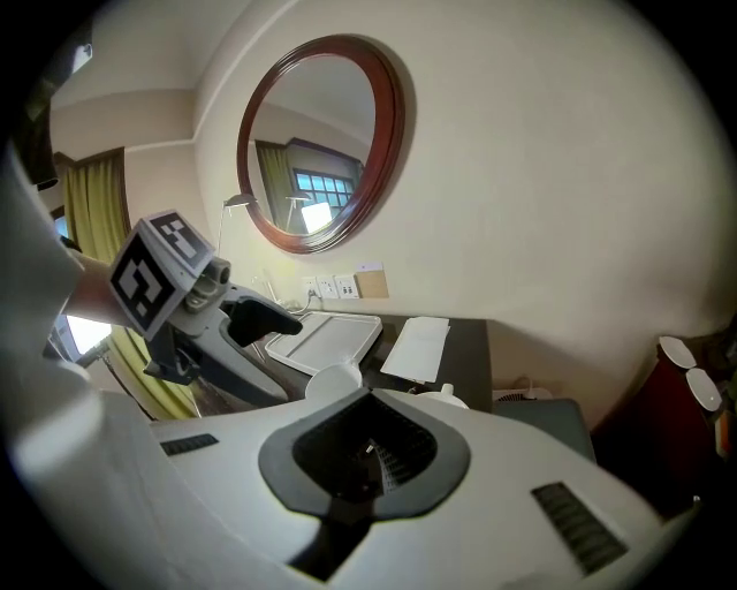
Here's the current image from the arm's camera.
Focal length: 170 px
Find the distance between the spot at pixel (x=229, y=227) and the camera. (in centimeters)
87.7 cm
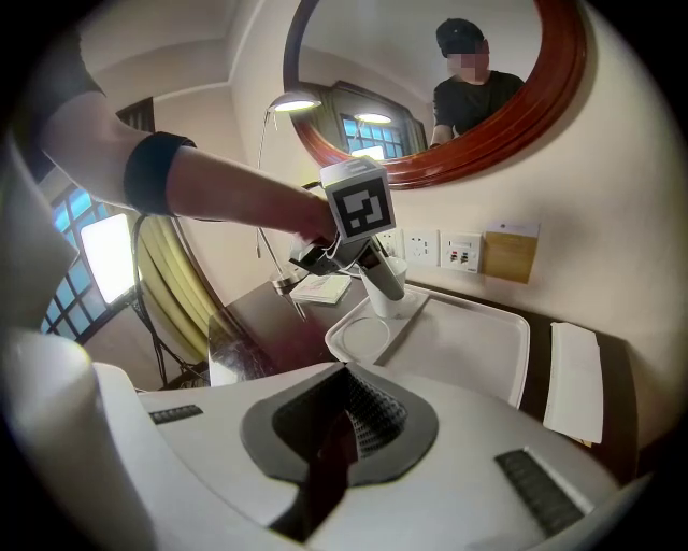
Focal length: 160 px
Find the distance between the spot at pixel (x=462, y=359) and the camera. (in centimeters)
19.9 cm
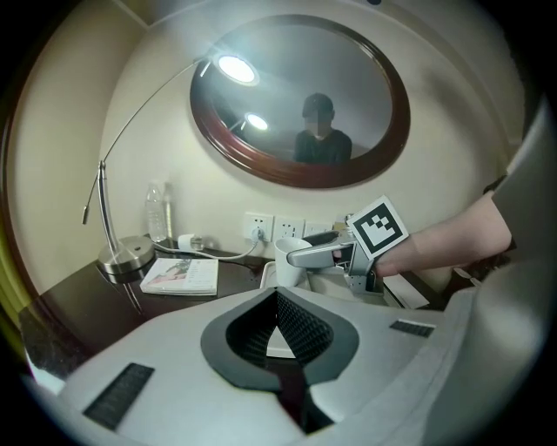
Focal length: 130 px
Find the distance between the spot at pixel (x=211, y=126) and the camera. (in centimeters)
32.4 cm
